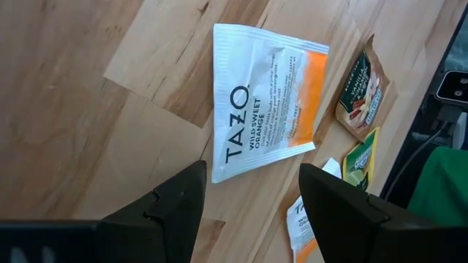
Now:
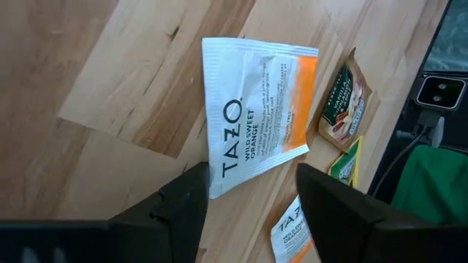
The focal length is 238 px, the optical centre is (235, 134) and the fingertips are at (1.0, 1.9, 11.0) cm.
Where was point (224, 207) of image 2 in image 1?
[241, 185]
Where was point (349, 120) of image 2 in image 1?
[366, 108]
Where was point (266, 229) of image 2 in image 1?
[283, 208]
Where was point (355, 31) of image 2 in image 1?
[373, 18]
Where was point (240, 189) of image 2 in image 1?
[254, 172]
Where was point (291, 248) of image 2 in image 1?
[306, 232]
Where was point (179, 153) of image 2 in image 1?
[204, 124]
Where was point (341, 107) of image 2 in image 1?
[358, 94]
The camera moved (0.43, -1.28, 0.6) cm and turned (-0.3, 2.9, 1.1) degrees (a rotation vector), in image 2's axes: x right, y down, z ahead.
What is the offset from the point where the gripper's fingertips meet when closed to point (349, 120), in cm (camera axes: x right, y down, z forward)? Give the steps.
In image 1: (366, 108)
Lens distortion: small
Corrected for the turn = (366, 108) rotated by (0.3, -2.9, -1.1) degrees = (350, 105)
Shift in y = 105 - 120 = -15 px
Pixels from centre = 105 - 134 = -29 px
Depth = (focal length * move down - pixels from centre * move ahead) / shift = (238 * (-1.28) - (-29) * 0.6) / (-15) = (-304.64 - (-17.4)) / (-15) = -287.24 / (-15) = 19.1 cm
Right of the camera = (x - centre x) * depth / focal length = (349 - 235) * 19.1 / 238 = 9.1 cm
Down from the camera = (y - centre y) * depth / focal length = (120 - 134) * 19.1 / 238 = -1.1 cm
Offset = (right, down, depth) - fingertips = (9.1, -1.1, 19.1) - (1.0, 1.9, 11.0) = (8.1, -3.0, 8.1) cm
Between the fingers? no
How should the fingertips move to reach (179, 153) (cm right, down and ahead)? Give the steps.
In image 1: (204, 124)
Lens distortion: small
Corrected for the turn = (204, 124) rotated by (0.3, -2.9, -1.1) degrees = (191, 123)
Shift in y = 123 - 153 = -30 px
Pixels from centre = 123 - 134 = -11 px
Depth = (focal length * move down - pixels from centre * move ahead) / shift = (238 * (-1.28) - (-11) * 0.6) / (-30) = (-304.64 - (-6.6)) / (-30) = -298.04 / (-30) = 9.9 cm
Right of the camera = (x - centre x) * depth / focal length = (179 - 235) * 9.9 / 238 = -2.3 cm
Down from the camera = (y - centre y) * depth / focal length = (153 - 134) * 9.9 / 238 = 0.8 cm
Offset = (right, down, depth) - fingertips = (-2.3, 0.8, 9.9) - (1.0, 1.9, 11.0) = (-3.3, -1.1, -1.1) cm
Between the fingers? maybe
